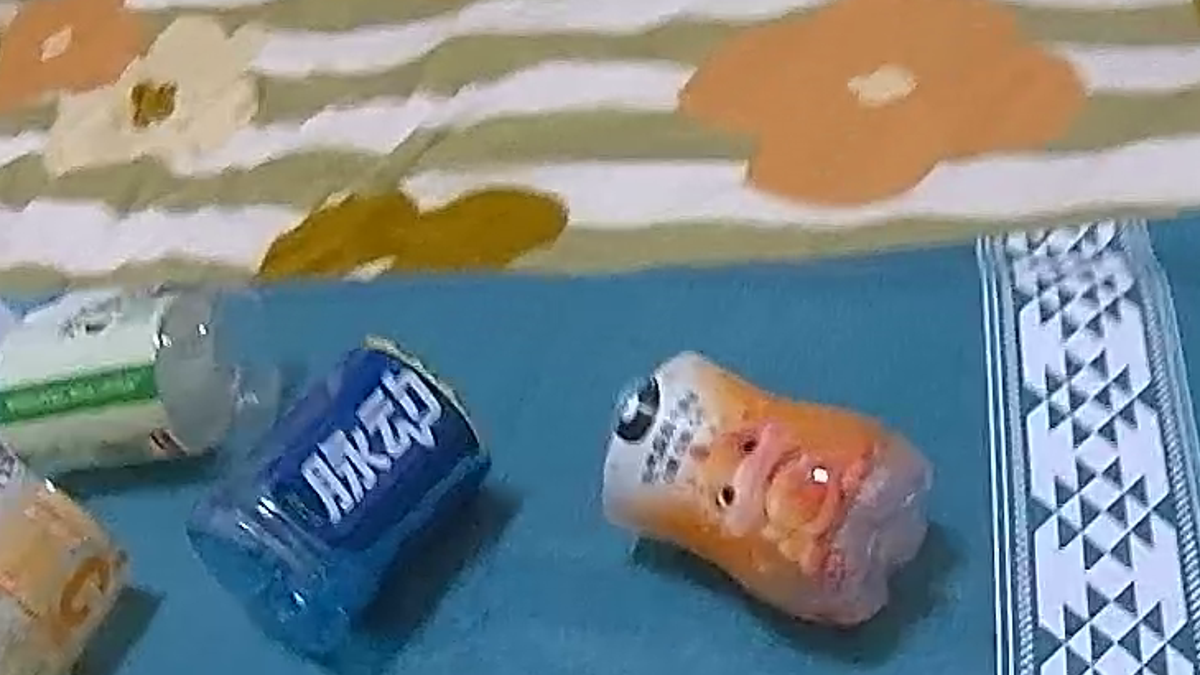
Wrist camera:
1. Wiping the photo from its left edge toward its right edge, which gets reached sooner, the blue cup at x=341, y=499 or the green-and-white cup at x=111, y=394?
the green-and-white cup
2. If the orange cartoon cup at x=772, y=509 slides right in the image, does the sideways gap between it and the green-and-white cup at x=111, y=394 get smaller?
no
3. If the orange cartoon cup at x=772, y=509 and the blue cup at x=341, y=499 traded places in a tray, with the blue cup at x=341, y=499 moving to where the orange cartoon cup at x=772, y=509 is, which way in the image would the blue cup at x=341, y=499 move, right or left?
right
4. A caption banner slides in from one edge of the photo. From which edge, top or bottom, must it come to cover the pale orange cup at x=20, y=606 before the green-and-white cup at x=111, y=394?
bottom
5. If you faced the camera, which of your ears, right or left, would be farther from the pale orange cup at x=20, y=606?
left
